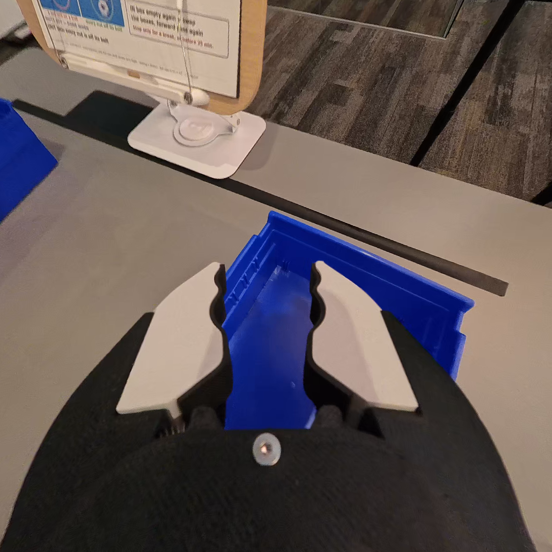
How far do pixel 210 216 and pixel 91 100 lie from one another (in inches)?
16.00

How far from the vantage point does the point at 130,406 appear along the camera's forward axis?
0.061 m

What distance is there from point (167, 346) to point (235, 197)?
0.361 metres

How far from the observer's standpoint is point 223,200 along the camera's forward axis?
1.317 feet

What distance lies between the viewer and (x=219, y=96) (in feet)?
0.946

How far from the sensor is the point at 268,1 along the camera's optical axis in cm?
220.5

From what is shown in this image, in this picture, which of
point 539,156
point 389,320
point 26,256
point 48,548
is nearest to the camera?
point 48,548

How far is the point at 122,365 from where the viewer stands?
7.1 centimetres

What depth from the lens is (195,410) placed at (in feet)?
0.197

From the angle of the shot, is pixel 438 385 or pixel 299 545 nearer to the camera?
pixel 299 545

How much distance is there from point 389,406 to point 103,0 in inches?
17.69

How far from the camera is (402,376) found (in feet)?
0.229

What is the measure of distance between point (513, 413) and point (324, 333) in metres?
0.344

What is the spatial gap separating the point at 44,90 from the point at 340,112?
152.4 cm

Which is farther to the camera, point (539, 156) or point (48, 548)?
point (539, 156)

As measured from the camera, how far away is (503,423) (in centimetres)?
27.6

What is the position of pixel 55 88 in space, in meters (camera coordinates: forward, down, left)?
(0.523, -0.404, 0.477)

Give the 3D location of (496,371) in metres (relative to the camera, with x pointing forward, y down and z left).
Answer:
(0.297, 0.114, -0.261)

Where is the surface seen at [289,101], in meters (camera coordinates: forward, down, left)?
(1.628, -1.148, -0.084)

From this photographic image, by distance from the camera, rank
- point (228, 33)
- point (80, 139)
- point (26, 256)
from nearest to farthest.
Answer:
point (228, 33)
point (26, 256)
point (80, 139)

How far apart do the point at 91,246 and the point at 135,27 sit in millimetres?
280

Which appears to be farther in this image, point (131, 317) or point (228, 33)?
point (131, 317)

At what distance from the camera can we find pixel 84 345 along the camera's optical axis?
12.20 inches
